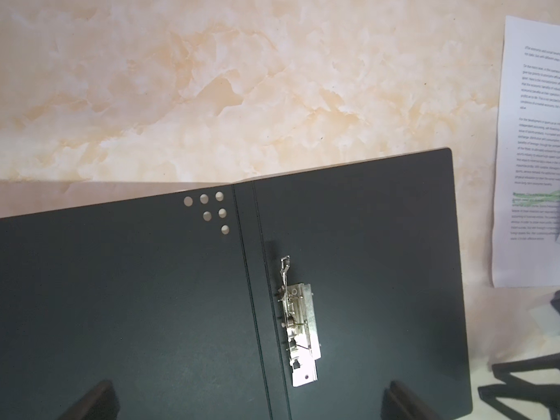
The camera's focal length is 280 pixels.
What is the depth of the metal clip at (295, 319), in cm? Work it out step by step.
Real size ~ 3.2 cm
Edges: (282, 322), (314, 317)
Apparent size = sqrt((314 - 282)**2 + (322 - 317)**2) = 32 px
Depth = focal length * real size / apparent size = 280 * 3.2 / 32 = 28.0 cm
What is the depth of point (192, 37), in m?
0.248
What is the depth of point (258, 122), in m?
0.266
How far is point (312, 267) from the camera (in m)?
0.286
